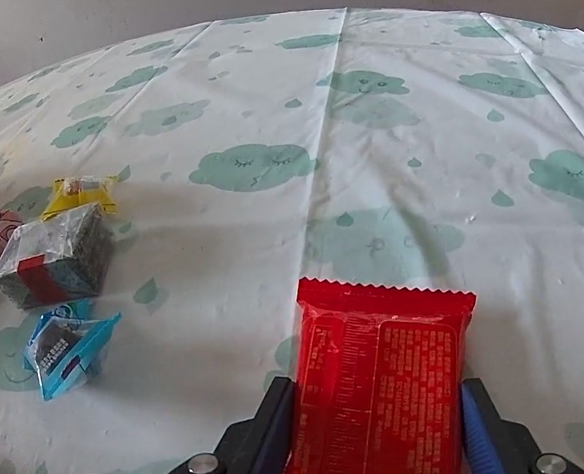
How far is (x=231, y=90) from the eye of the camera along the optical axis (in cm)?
30.1

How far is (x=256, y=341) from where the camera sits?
0.143m

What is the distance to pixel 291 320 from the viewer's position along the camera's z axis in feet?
0.483

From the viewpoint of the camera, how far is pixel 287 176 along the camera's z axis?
0.685 feet

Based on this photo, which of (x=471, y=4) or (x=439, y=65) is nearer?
(x=439, y=65)

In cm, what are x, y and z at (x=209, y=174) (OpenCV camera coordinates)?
(-4.7, -3.5, 22.3)

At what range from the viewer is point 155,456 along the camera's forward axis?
0.118 m

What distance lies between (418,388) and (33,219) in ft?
0.826

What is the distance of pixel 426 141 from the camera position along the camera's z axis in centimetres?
21.7

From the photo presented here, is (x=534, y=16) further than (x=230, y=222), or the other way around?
(x=534, y=16)

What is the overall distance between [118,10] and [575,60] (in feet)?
4.239

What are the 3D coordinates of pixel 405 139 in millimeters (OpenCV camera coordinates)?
(63, -57, 220)

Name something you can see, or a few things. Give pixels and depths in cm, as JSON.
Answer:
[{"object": "tablecloth", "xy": [513, 193], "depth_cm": 17.8}, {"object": "red packet", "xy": [375, 455], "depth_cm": 9.5}]

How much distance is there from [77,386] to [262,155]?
15.3 cm

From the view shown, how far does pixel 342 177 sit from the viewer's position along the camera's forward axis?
0.201 meters

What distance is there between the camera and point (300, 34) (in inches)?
15.21

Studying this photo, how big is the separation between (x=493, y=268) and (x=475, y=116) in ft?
0.426

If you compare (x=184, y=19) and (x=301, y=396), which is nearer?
(x=301, y=396)
